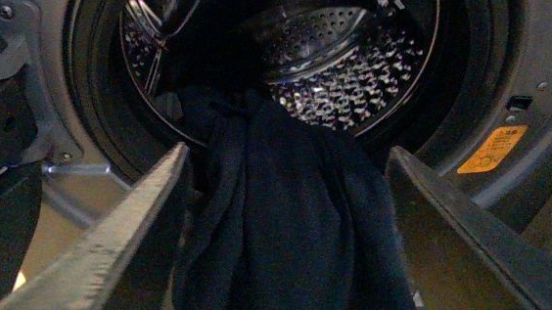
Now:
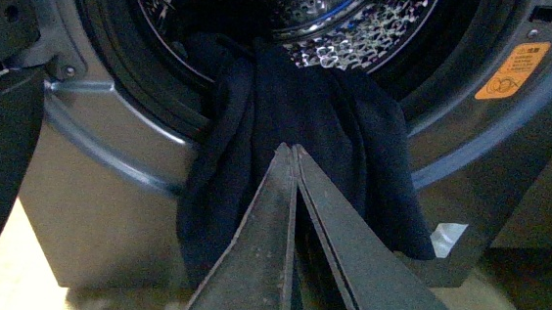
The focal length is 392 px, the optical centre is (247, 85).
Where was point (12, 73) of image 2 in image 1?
[10, 171]
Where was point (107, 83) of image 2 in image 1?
[102, 166]
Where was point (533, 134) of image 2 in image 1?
[515, 201]
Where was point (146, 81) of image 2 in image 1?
[140, 162]
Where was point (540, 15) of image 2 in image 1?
[517, 103]
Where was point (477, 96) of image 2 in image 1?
[459, 170]
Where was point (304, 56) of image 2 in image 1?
[297, 96]
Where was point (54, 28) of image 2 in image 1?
[51, 122]
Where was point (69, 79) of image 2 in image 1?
[66, 163]
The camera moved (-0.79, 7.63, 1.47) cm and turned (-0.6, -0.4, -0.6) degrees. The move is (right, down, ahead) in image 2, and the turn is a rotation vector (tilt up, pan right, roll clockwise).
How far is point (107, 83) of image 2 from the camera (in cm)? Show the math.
Same point in image 1: (102, 166)
Lens distortion: small
Corrected for the turn = (102, 166) rotated by (0.6, 0.4, 0.6) degrees = (105, 160)
Disparity in y = 160 - 83 = 77 px
Pixels from centre = 160 - 85 = 75 px
Depth = (focal length × move down - pixels from centre × move ahead) / disparity = (392 × 7.63 - 75 × 1.47) / 77 = (2990.96 - 110.25) / 77 = 2880.71 / 77 = 37.4 cm
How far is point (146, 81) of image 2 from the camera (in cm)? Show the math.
Same point in image 1: (140, 162)
Lens distortion: small
Corrected for the turn = (140, 162) rotated by (0.6, 0.4, 0.6) degrees = (142, 156)
Disparity in y = 156 - 81 = 75 px
Pixels from centre = 156 - 85 = 71 px
Depth = (focal length × move down - pixels from centre × move ahead) / disparity = (392 × 7.63 - 71 × 1.47) / 75 = (2990.96 - 104.37) / 75 = 2886.59 / 75 = 38.5 cm
